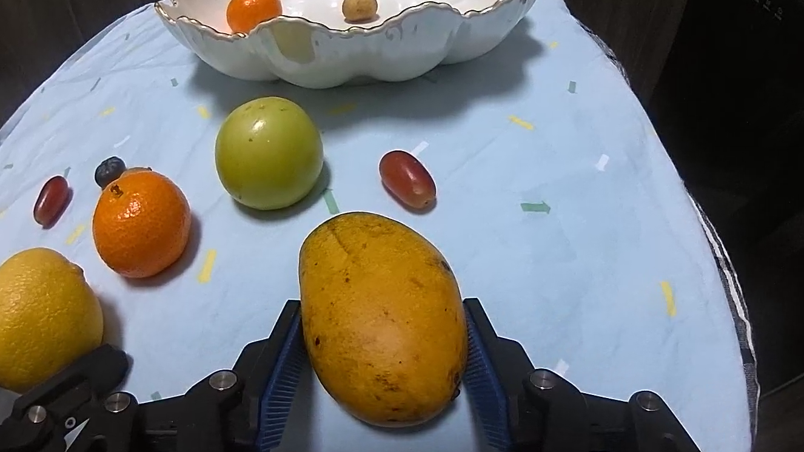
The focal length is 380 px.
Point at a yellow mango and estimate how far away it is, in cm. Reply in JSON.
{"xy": [382, 320], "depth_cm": 9.2}
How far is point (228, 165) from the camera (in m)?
0.14
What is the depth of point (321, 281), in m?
0.11
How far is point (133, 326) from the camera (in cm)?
12.5
